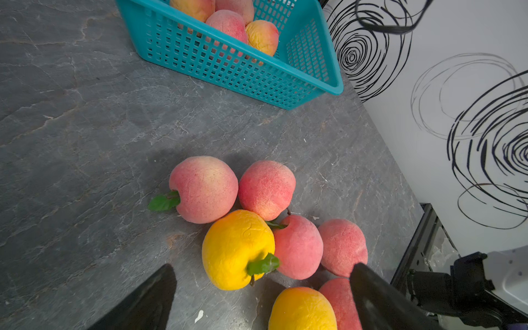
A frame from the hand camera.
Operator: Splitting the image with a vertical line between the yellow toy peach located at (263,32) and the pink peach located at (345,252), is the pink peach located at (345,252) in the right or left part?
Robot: right
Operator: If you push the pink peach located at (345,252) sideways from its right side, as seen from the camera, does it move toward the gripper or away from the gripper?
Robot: toward the gripper
